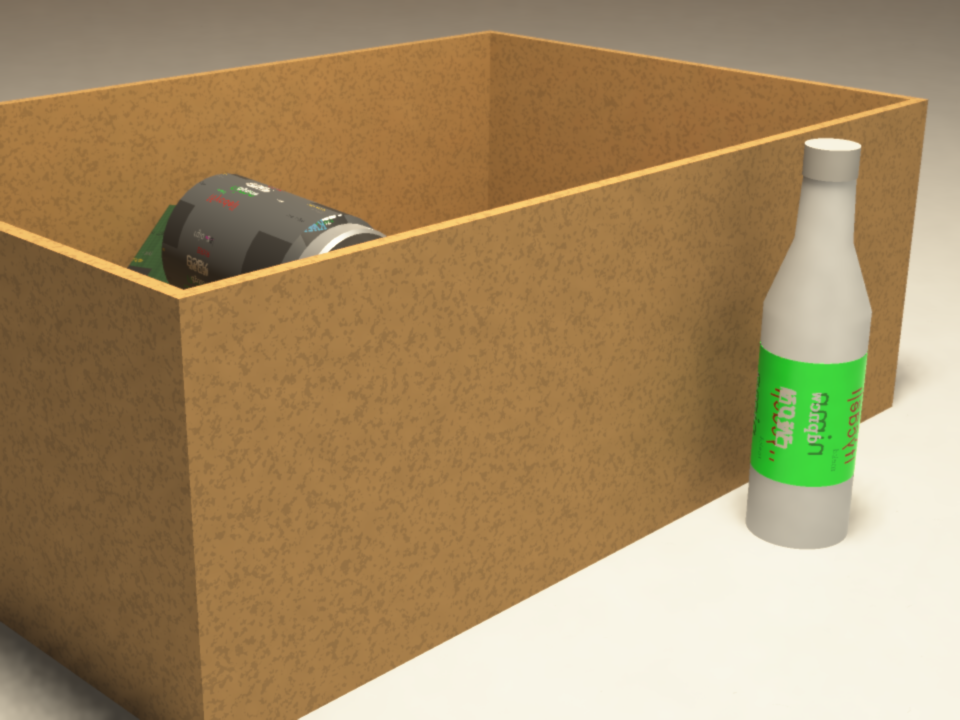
Question: 40 centimetres — is the bottle at pixel [812, 365] closer than that to the camera? Yes or no?
Answer: No

Question: Relative to the camera, is the point at [575, 296] farther off than the point at [948, 399]? Yes or no?
Answer: No

Question: I want to know how far the point at [872, 349] is from the camera. In cm, please. Number only.
Answer: 104.0

Question: Looking from the camera, how much further away is the point at [504, 435] than the point at [269, 519], in cm? Number only.
Answer: 10.5

Question: the camera and the point at [410, 237] more than 40 centimetres apart? Yes or no?
Answer: Yes

Question: what depth is the point at [307, 76] at
In cm, please. Number only.
Answer: 112.6

